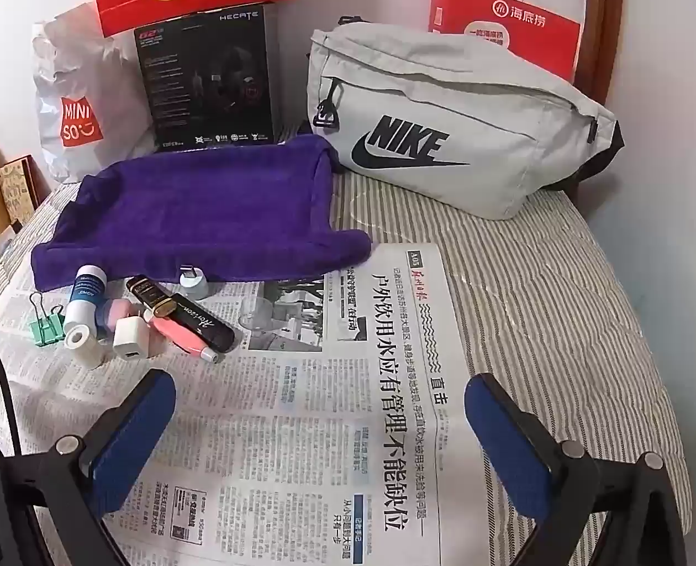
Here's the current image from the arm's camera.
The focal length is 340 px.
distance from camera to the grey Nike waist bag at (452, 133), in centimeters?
Maybe 33.9 cm.
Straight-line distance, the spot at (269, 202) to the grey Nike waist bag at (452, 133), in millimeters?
About 227 mm apart.
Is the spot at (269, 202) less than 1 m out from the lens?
yes
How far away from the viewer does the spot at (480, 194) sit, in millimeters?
Close to 369 mm.
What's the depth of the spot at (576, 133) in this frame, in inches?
Around 12.5 in.
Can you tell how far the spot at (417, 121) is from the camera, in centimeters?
Roughly 34.9 cm.
